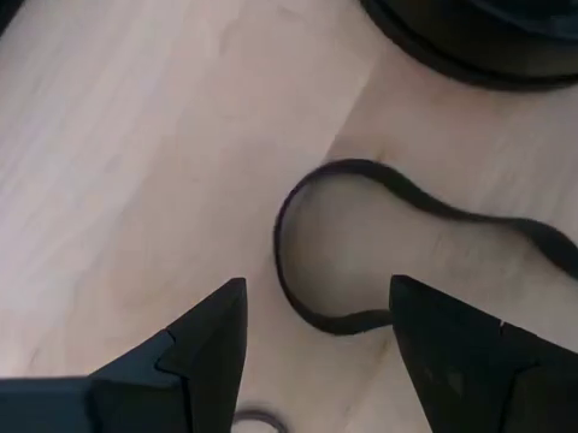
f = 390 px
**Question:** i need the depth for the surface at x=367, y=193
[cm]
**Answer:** ~12.7 centimetres.

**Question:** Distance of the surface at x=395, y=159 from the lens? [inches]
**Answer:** ~5.1 inches.

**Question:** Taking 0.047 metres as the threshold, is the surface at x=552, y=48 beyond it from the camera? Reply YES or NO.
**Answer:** YES.

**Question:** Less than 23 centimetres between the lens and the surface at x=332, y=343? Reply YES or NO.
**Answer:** YES.

